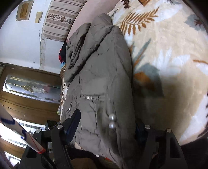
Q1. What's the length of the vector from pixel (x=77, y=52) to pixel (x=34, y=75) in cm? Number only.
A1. 141

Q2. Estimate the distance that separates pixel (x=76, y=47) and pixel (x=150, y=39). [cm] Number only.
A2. 30

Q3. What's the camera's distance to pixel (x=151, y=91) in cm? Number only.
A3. 10

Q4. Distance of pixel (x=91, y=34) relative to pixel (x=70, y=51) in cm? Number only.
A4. 16

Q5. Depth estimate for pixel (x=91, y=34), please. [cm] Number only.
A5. 25

